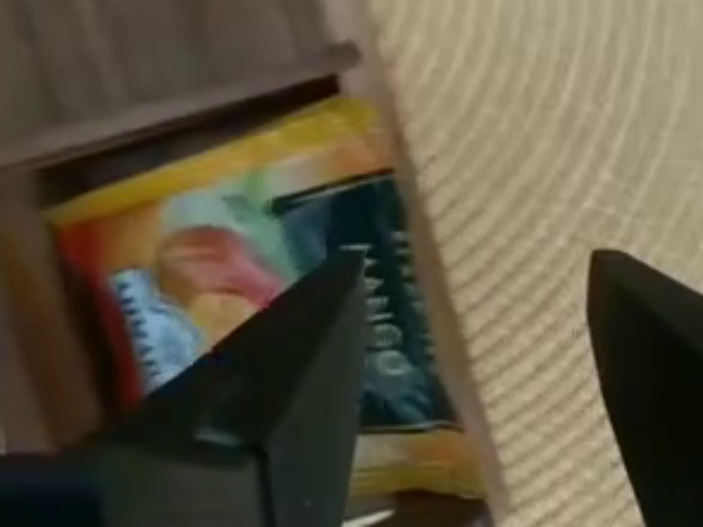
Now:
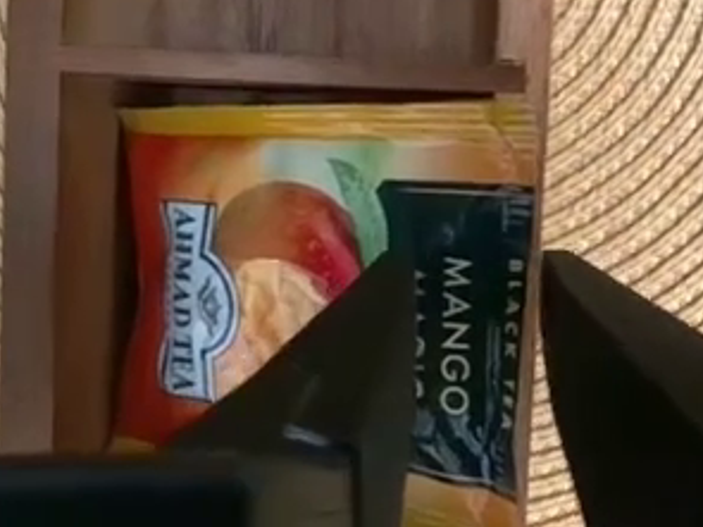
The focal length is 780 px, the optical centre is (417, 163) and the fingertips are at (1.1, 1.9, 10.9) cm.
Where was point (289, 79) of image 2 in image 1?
[170, 116]
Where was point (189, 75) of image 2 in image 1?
[83, 140]
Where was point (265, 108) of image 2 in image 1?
[160, 169]
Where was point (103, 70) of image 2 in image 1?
[9, 160]
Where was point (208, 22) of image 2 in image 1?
[94, 98]
